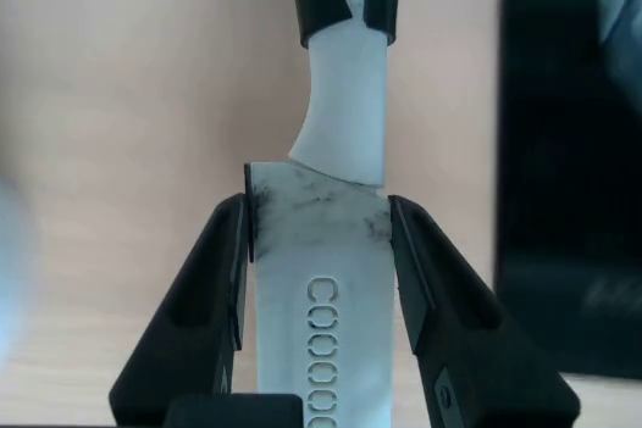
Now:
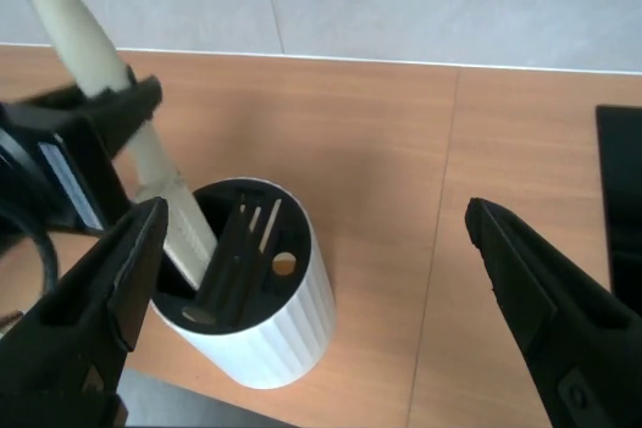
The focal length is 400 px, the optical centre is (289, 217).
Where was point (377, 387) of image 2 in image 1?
[111, 376]
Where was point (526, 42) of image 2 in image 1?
out of view
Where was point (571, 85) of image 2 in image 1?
out of view
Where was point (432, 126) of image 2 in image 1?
out of view
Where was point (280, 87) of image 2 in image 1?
out of view
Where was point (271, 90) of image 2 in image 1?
out of view
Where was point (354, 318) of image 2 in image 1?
[70, 263]
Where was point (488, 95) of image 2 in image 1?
out of view
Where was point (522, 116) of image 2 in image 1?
out of view
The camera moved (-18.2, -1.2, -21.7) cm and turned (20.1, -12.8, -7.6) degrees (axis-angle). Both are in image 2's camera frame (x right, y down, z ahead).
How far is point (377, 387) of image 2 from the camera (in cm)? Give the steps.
In image 1: (111, 376)
Lens distortion: small
Corrected for the turn = (111, 376) rotated by (-20.1, 12.8, 7.6) degrees = (153, 524)
Shift in x = 153 - 377 = -224 px
Pixels from centre = 153 - 289 = -136 px
Depth = (focal length · move right - pixels from centre · move ahead) / shift = (400 · (-18.2) - (-136) · (-21.7)) / (-224) = (-7280 - 2951.2) / (-224) = -10231.2 / (-224) = 45.7 cm
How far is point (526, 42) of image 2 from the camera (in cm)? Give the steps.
In image 1: out of view, so can't triangulate
Estimated depth ≈ 60.4 cm
